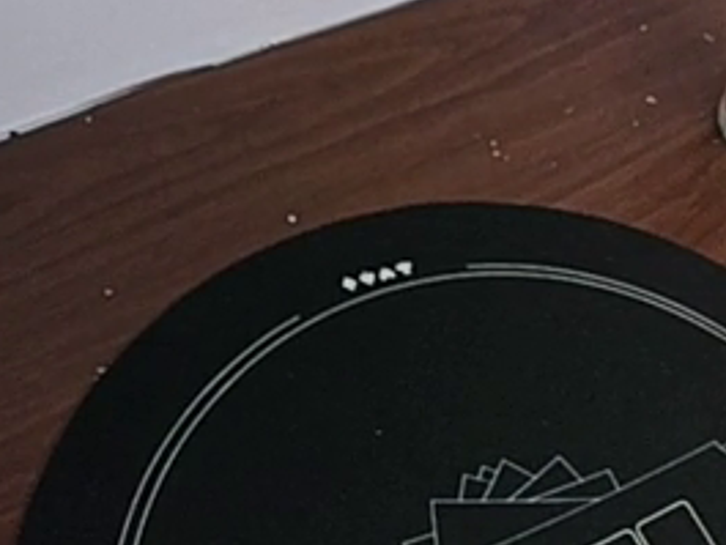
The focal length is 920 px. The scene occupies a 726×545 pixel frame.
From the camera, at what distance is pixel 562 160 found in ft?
1.877

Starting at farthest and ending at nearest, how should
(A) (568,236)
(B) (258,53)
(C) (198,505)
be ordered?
(B) (258,53)
(A) (568,236)
(C) (198,505)

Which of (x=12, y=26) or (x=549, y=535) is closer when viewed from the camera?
(x=549, y=535)

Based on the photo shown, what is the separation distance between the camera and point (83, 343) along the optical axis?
0.448 metres

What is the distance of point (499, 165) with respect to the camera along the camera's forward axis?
0.562m

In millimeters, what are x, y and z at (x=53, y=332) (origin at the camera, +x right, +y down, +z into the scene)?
(-156, 32, 448)

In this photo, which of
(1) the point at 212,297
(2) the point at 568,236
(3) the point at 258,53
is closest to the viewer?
(1) the point at 212,297

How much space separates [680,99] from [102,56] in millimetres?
398

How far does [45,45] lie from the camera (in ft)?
1.669

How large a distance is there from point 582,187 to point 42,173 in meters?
0.326

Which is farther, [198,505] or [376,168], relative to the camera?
[376,168]

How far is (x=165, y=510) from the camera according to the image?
400mm

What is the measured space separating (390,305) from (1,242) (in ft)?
0.701

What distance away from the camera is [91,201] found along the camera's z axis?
1.653 feet

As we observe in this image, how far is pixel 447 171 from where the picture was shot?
0.553 meters

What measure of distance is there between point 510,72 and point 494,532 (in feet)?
1.090

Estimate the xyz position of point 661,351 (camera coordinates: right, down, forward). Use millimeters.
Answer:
(163, 45, 488)

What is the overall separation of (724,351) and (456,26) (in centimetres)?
30.2

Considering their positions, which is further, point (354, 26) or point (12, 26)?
point (354, 26)

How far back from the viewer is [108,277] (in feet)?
1.551

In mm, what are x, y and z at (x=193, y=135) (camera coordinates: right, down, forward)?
(-102, -82, 542)

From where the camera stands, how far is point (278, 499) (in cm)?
41.0
